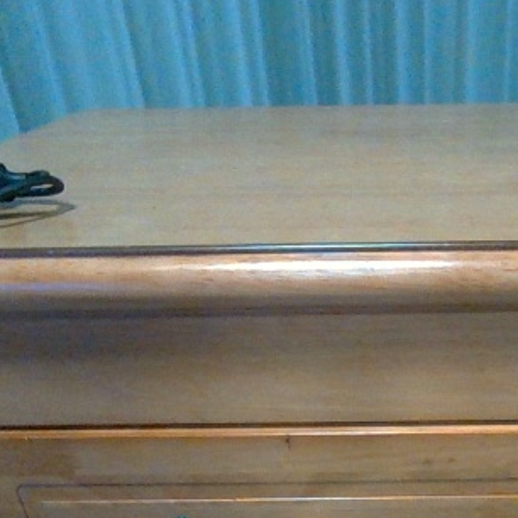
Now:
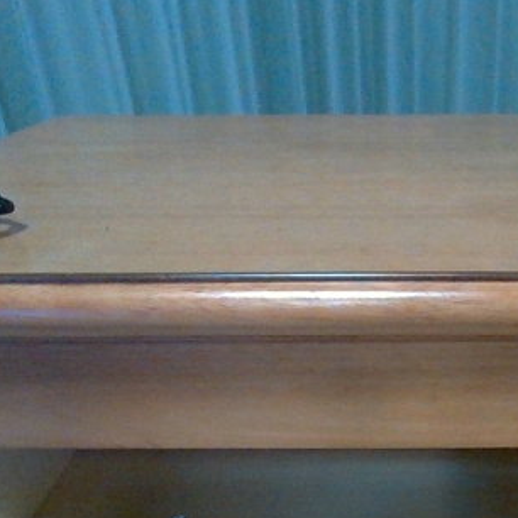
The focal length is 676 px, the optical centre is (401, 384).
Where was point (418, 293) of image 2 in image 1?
[471, 262]
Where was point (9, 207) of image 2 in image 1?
[58, 187]
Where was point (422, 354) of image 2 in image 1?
[471, 324]
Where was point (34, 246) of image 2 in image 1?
[84, 224]
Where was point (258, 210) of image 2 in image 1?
[299, 190]
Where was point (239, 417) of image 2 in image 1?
[288, 390]
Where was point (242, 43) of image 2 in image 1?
[255, 42]
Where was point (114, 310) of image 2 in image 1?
[171, 282]
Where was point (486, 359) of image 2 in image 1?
out of view
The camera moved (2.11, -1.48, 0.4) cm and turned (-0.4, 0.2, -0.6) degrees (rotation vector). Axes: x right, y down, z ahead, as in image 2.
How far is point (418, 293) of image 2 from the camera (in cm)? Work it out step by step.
In image 1: (471, 262)
Lens distortion: small
Corrected for the turn = (471, 262) rotated by (0.4, -0.2, 0.6) degrees = (470, 258)
Shift in x = 470 - 418 = 52 px
Pixels from centre = 470 - 401 = 69 px
Depth = (focal length * move right - pixels from centre * move ahead) / shift = (676 * 2.11 - 69 * 0.4) / 52 = (1426.36 - 27.6) / 52 = 1398.76 / 52 = 26.9 cm
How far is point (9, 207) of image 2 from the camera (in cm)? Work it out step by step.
In image 1: (58, 187)
Lens distortion: too large to triangulate
Depth by eye: about 31.9 cm
